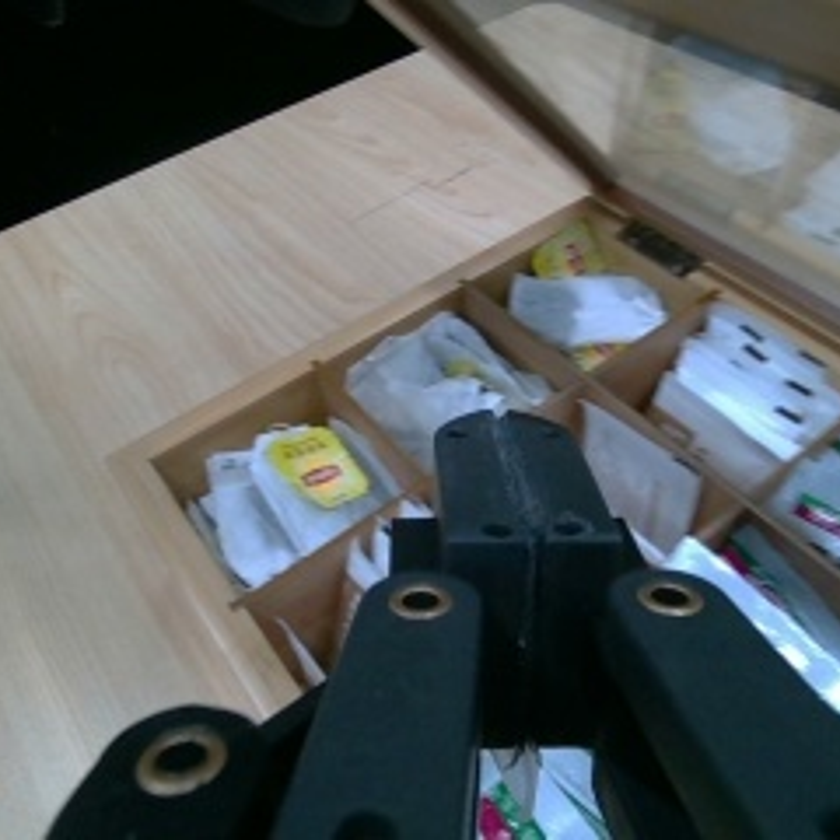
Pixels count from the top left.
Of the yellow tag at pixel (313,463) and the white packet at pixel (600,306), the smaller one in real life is the yellow tag.
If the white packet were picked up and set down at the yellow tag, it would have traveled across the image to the left.
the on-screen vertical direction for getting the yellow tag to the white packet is up
